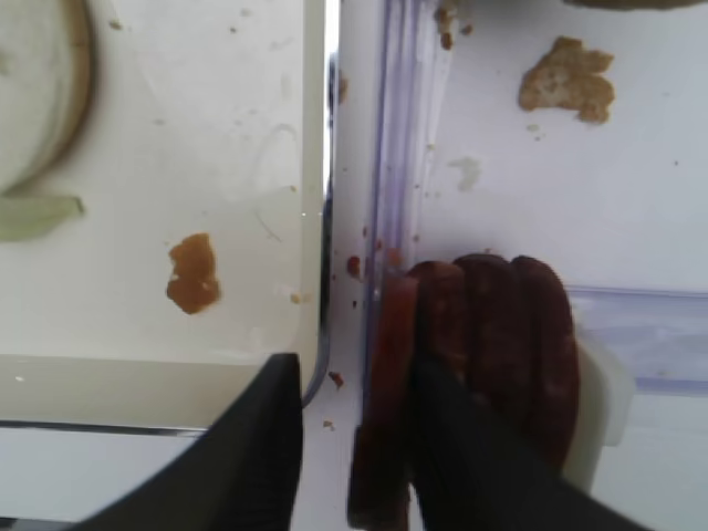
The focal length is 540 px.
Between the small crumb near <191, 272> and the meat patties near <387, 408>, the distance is 8.7 centimetres.
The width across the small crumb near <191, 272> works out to 1.4 centimetres.
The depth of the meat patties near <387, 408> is 10.9 centimetres.
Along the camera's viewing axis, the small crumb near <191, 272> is 17.0 centimetres out.
